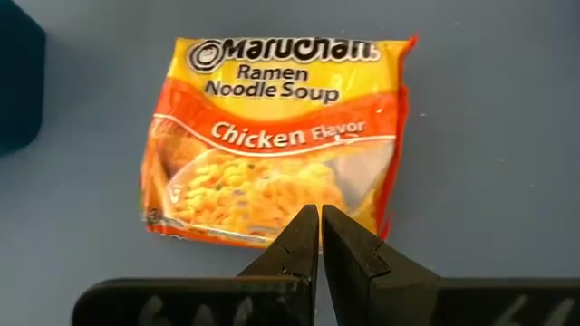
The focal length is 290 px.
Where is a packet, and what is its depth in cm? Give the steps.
Location: (275, 139)
Edge pixels: (148, 141), (401, 143)
Size in the image = √((401 − 148)² + (143 − 141)²) = 253 px
Actual size ≈ 11.5 cm
Distance = focal length × actual size / size in the image = 290 × 11.5 / 253 = 13.2 cm
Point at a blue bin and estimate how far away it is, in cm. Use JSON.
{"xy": [23, 36], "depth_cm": 20.8}
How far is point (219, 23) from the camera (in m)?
0.197
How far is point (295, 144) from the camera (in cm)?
12.7
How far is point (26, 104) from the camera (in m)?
0.198
